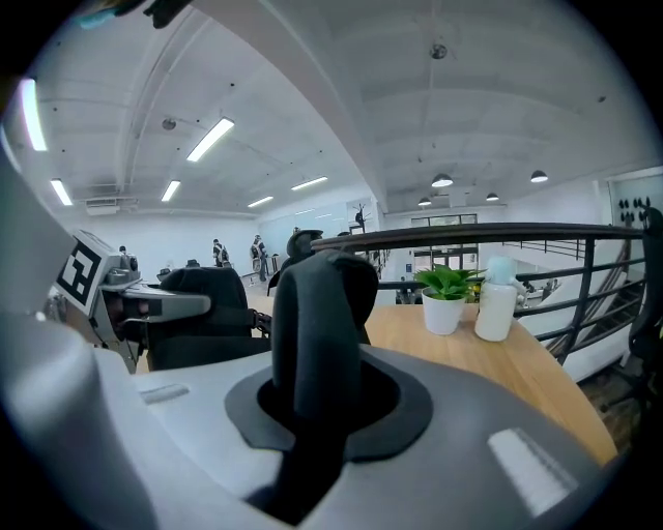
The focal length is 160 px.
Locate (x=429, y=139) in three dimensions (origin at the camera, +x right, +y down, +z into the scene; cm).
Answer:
(256.7, -328.0, 307.6)

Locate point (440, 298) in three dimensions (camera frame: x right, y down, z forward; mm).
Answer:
(242, 78, 302)

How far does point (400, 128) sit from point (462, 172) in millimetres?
3515

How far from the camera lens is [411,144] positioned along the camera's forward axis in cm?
339.3

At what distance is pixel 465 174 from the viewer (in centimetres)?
446.9

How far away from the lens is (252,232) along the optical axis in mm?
6351

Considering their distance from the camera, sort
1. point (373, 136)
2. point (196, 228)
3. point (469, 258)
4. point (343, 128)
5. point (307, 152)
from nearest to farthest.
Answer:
point (343, 128)
point (373, 136)
point (307, 152)
point (196, 228)
point (469, 258)

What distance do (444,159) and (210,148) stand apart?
21.605 ft

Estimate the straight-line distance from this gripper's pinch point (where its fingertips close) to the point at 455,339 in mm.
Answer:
371

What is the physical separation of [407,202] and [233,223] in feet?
24.735

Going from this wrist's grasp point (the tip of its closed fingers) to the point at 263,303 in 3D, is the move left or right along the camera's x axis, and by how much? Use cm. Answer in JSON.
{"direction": "left", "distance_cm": 34.1}

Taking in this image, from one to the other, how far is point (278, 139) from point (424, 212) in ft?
21.346

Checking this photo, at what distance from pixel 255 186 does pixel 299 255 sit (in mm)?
5904

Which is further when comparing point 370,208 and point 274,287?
point 370,208

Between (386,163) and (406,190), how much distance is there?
2287 mm

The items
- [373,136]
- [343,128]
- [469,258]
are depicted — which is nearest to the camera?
[343,128]

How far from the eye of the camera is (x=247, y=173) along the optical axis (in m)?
4.257

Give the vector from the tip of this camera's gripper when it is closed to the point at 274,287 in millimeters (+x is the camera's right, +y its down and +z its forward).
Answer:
(-593, 195, 1450)

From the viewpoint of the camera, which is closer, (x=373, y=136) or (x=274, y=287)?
(x=274, y=287)

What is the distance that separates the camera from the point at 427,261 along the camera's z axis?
26.031 feet

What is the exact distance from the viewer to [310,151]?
3818 millimetres

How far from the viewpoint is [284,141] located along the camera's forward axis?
10.441 feet

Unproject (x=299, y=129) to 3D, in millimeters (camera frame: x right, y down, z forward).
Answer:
(-723, -3025, 2869)

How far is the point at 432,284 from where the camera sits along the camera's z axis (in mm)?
318

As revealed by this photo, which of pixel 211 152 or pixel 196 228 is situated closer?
pixel 211 152

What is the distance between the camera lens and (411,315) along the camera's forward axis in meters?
0.448

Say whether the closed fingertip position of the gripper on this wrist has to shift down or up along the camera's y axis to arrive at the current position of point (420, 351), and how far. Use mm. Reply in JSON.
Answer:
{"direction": "down", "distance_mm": 142}
